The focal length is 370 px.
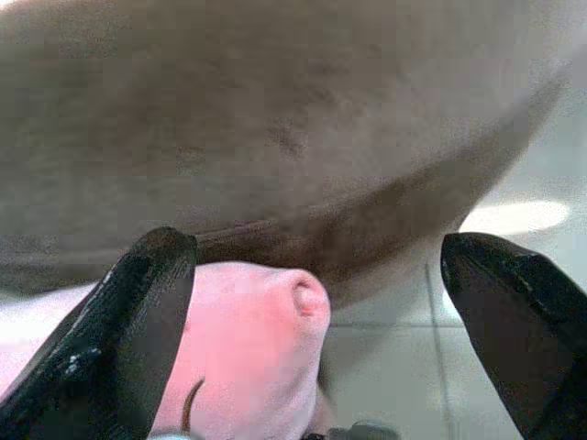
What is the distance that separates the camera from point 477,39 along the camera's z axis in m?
0.21

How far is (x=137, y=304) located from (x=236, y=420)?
0.12 meters

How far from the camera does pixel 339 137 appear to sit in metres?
0.20

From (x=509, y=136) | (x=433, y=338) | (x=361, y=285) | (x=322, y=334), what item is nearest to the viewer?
(x=322, y=334)

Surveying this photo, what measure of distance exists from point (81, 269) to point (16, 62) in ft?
0.41

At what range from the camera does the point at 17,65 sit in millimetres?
213

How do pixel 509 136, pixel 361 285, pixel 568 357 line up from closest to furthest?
1. pixel 568 357
2. pixel 509 136
3. pixel 361 285

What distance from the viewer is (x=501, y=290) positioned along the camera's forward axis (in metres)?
0.08

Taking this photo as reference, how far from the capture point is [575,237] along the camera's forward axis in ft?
1.72

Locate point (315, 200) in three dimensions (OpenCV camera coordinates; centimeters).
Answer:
(1.3, -0.9, 20.4)

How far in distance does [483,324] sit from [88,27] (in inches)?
9.77

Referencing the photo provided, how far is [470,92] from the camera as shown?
21.1 cm

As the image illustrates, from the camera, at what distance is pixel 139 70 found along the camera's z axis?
0.667 feet

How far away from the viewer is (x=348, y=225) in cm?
22.9

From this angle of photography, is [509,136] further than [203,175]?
Yes

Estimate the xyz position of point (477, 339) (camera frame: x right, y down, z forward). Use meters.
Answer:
(0.045, 0.030, 0.089)

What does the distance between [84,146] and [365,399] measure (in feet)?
1.38

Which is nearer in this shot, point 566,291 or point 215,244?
point 566,291

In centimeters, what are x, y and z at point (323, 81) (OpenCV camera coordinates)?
(1.7, -7.2, 19.7)

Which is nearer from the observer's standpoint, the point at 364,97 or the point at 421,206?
the point at 364,97

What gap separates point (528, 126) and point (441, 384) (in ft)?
1.11

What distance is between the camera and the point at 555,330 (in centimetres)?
6.2

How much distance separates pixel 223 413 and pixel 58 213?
135 millimetres
